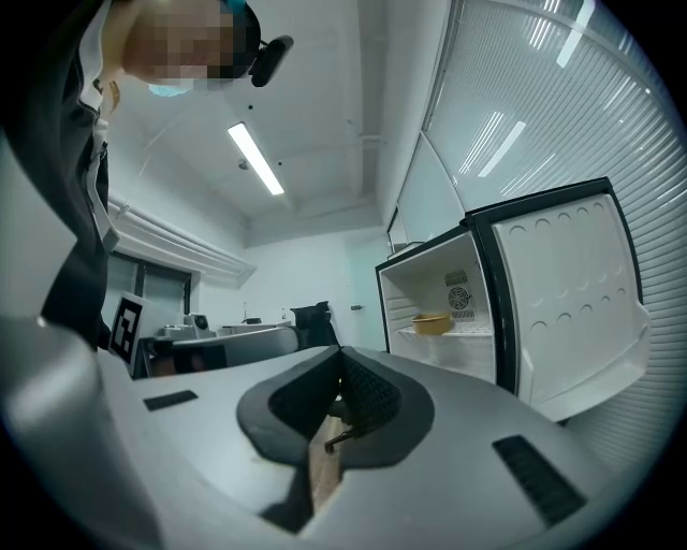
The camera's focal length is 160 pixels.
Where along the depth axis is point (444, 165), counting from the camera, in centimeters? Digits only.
95.3
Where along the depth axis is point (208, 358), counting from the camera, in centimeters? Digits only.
8.0
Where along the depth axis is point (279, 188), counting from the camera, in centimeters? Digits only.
218.9
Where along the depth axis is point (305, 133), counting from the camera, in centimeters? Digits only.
198.9
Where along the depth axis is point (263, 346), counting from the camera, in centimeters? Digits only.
9.8
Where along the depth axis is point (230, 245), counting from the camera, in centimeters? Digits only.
285.5
